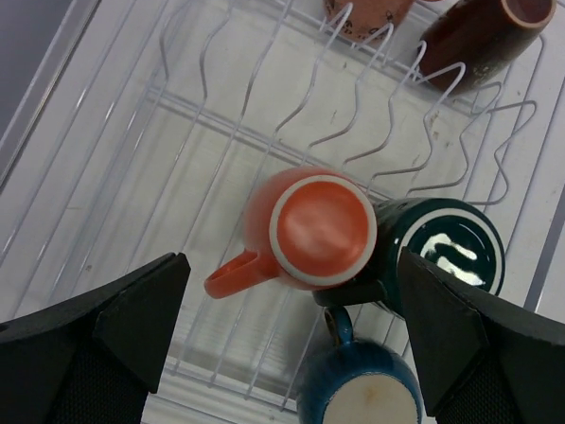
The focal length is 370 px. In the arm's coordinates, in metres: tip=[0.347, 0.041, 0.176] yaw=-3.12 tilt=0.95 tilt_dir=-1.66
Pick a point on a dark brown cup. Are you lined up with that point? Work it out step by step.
Dark brown cup: pixel (486, 30)
Spot straight below the gripper: (279, 272)
Offset right in the picture: about 0.139 m
Offset up in the picture: about 0.159 m
Picture right, in the arm's axes = (cos(yaw), sin(yaw)) = (cos(-3.12), sin(-3.12)) = (-1.000, -0.022)
Picture up, in the arm's axes = (-sin(yaw), cos(yaw)) = (0.022, -1.000)
Move = offset right * picture right + offset up * picture up = 0.139 * (-1.000, -0.022) + 0.159 * (0.022, -1.000) = (-0.136, -0.162) m
Target = tip + move = (0.347, 0.041) + (-0.136, -0.162) = (0.211, -0.121) m
Distance to move = sqrt((-0.136)^2 + (-0.162)^2) = 0.212 m
Lined up (within 0.02 m)? 0.212 >= 0.02, so no
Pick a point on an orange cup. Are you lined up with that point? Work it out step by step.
Orange cup: pixel (309, 221)
Spot straight below the gripper: (279, 272)
Offset right in the picture: about 0.015 m
Offset up in the picture: about 0.025 m
Picture right, in the arm's axes = (cos(yaw), sin(yaw)) = (cos(-3.12), sin(-3.12)) = (-1.000, -0.022)
Picture up, in the arm's axes = (-sin(yaw), cos(yaw)) = (0.022, -1.000)
Move = offset right * picture right + offset up * picture up = 0.015 * (-1.000, -0.022) + 0.025 * (0.022, -1.000) = (-0.014, -0.025) m
Target = tip + move = (0.347, 0.041) + (-0.014, -0.025) = (0.333, 0.016) m
Distance to move = sqrt((-0.014)^2 + (-0.025)^2) = 0.029 m
Lined up (within 0.02 m)? 0.029 >= 0.02, so no
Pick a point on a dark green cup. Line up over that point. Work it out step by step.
Dark green cup: pixel (449, 232)
Spot straight below the gripper: (279, 272)
Offset right in the picture: about 0.101 m
Offset up in the picture: about 0.022 m
Picture right, in the arm's axes = (cos(yaw), sin(yaw)) = (cos(-3.12), sin(-3.12)) = (-1.000, -0.022)
Picture up, in the arm's axes = (-sin(yaw), cos(yaw)) = (0.022, -1.000)
Move = offset right * picture right + offset up * picture up = 0.101 * (-1.000, -0.022) + 0.022 * (0.022, -1.000) = (-0.101, -0.024) m
Target = tip + move = (0.347, 0.041) + (-0.101, -0.024) = (0.246, 0.017) m
Distance to move = sqrt((-0.101)^2 + (-0.024)^2) = 0.104 m
Already lined up (within 0.02 m)? 0.104 >= 0.02, so no
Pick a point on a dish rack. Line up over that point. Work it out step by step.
Dish rack: pixel (218, 87)
Spot straight below the gripper: (279, 272)
Offset right in the picture: about -0.043 m
Offset up in the picture: about 0.147 m
Picture right, in the arm's axes = (cos(yaw), sin(yaw)) = (cos(-3.12), sin(-3.12)) = (-1.000, -0.022)
Picture up, in the arm's axes = (-sin(yaw), cos(yaw)) = (0.022, -1.000)
Move = offset right * picture right + offset up * picture up = -0.043 * (-1.000, -0.022) + 0.147 * (0.022, -1.000) = (0.046, -0.146) m
Target = tip + move = (0.347, 0.041) + (0.046, -0.146) = (0.393, -0.105) m
Distance to move = sqrt(0.046^2 + (-0.146)^2) = 0.153 m
Already lined up (within 0.02 m)? 0.153 >= 0.02, so no
